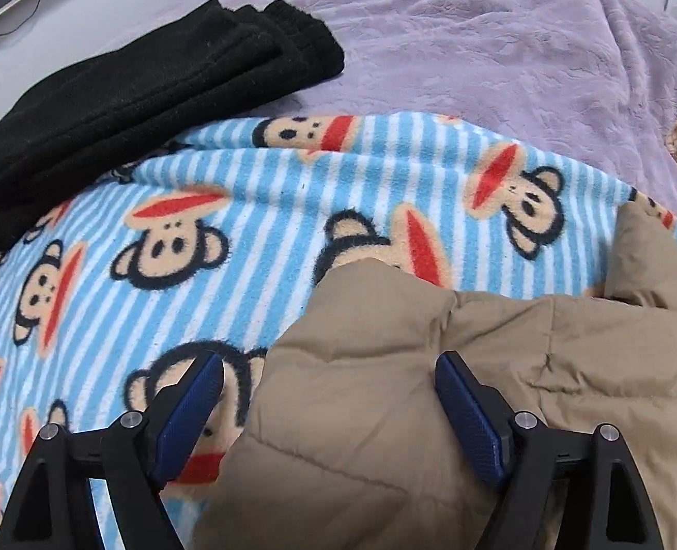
**Distance of the spot at [221, 200] from the lens? Tell me briefly.**
Around 179 millimetres.

**Does the gap between the lens and the spot at [534, 445] exceed 50 millimetres?**
yes

**Which of these two is further from the camera: the spot at [452, 307], the spot at [466, 172]? Tell me briefly.**
That's the spot at [466, 172].

**The spot at [480, 304]: how much farther than the spot at [289, 456]? Tell me briefly.**
Depth difference is 36 millimetres.

**Checking: how far is the spot at [82, 385] from my camera right now? Tell me briefly.**
Maybe 120 millimetres.

**Length of the straight line joining the spot at [82, 385] and the spot at [466, 172]? Tell me briefly.**
They're about 253 millimetres apart.

